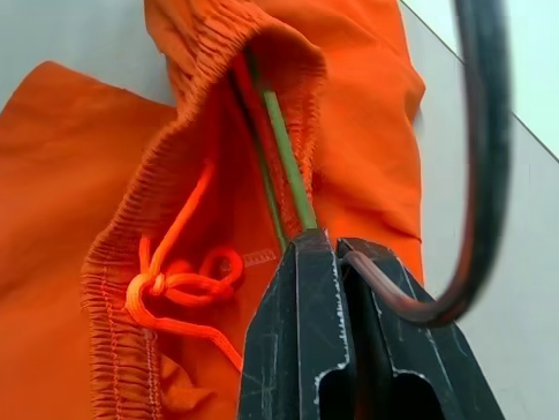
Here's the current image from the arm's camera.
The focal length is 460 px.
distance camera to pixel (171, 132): 5.2 inches
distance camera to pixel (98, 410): 5.0 inches
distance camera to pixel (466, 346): 2.5 inches
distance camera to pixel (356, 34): 9.1 inches
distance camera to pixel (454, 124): 11.6 inches
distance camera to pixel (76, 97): 9.2 inches
